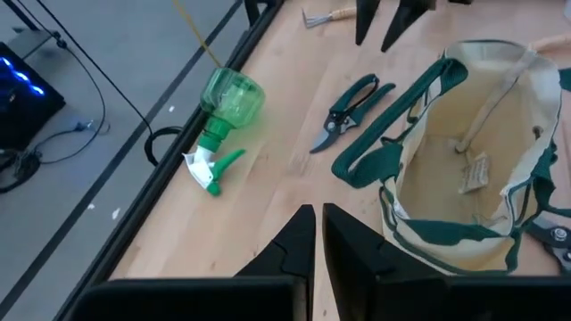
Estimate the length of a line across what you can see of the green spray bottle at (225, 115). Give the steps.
Physical span ≈ 16.3 cm
Endpoints: (199, 183), (242, 74)
Span in the image = √((242 − 199)² + (183 − 74)²) = 117 px
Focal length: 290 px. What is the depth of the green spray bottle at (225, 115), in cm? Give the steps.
Depth = focal length × physical span / span in the image = 290 × 16.3 / 117 = 40.4 cm
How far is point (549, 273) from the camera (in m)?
0.279
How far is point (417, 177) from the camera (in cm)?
35.6
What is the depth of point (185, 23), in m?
2.428
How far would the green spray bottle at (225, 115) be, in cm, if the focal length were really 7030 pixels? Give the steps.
Depth = focal length × physical span / span in the image = 7030 × 16.3 / 117 = 979.4 cm
